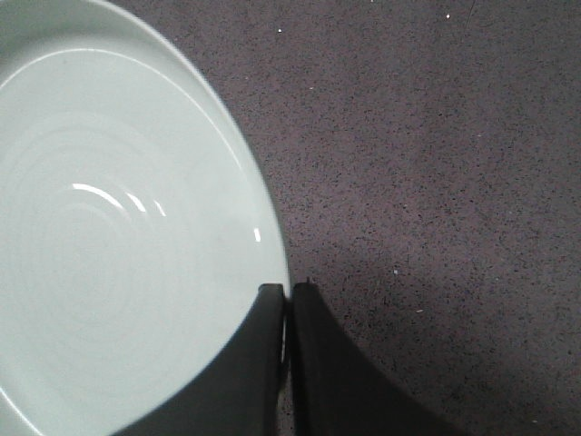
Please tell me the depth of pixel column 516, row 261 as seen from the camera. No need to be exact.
382mm
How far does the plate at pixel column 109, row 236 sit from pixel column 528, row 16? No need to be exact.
568mm
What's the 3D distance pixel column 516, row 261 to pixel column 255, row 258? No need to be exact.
310mm
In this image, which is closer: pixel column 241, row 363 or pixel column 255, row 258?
Pixel column 241, row 363
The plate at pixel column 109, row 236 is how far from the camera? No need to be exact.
170mm
